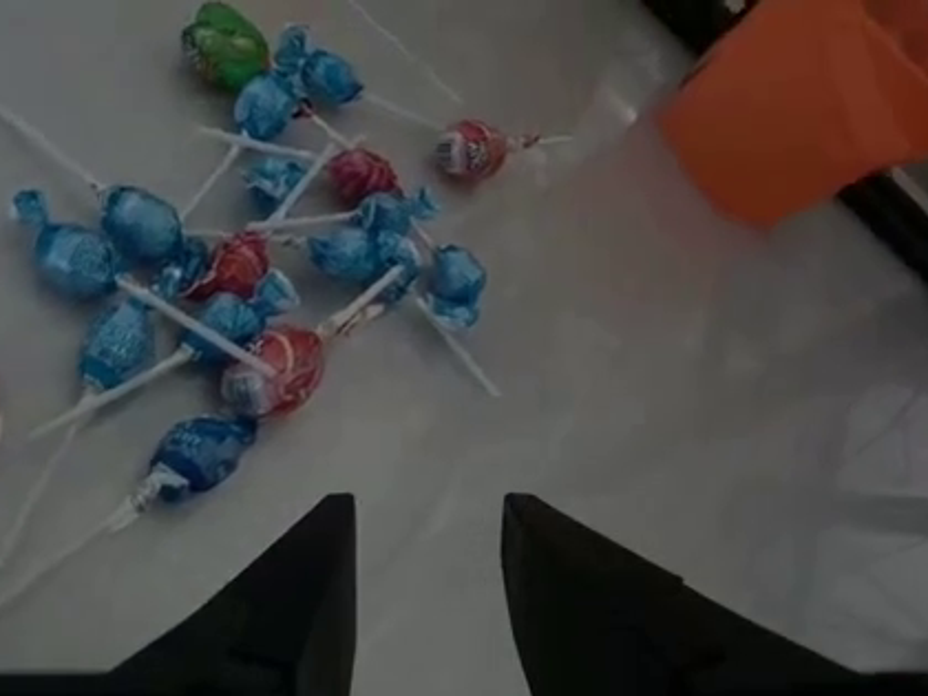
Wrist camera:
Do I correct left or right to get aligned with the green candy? left
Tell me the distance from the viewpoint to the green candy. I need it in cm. 26.4
